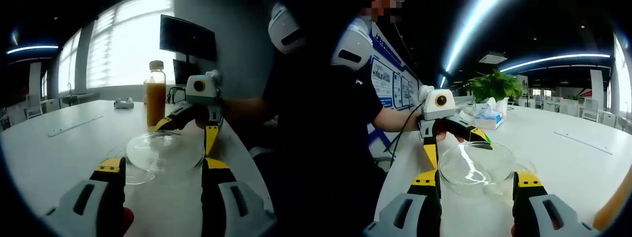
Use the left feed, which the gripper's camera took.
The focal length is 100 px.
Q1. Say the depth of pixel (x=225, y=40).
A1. 77.5 centimeters.

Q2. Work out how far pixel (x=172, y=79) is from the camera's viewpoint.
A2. 123.3 centimeters.

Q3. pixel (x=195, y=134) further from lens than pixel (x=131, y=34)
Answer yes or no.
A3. No.

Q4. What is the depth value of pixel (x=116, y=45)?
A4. 137.1 centimeters.

